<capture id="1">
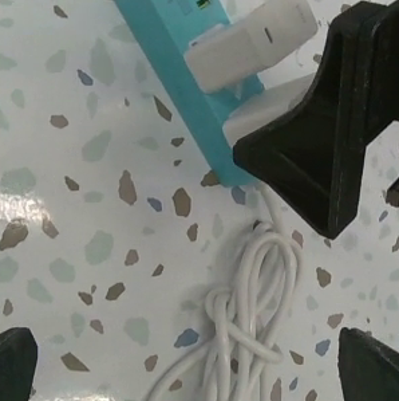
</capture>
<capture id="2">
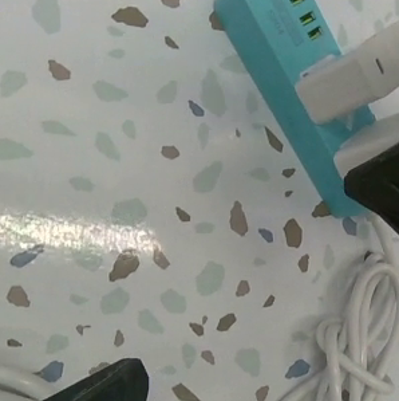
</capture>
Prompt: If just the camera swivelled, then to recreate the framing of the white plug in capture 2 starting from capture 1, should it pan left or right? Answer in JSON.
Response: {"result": "left"}

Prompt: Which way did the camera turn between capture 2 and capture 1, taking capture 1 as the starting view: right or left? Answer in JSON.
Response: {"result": "left"}

